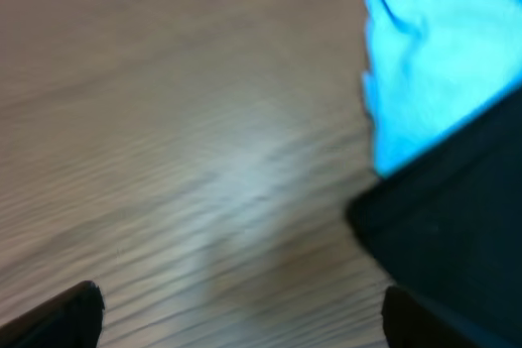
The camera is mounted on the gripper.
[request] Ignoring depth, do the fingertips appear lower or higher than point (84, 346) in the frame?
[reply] higher
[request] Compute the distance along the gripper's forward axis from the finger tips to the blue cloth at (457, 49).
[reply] around 12.5cm
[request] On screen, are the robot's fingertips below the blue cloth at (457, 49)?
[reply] yes
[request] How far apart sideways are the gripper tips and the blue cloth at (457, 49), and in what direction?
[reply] right by 12.0cm
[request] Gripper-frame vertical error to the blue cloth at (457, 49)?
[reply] up by 6.2cm
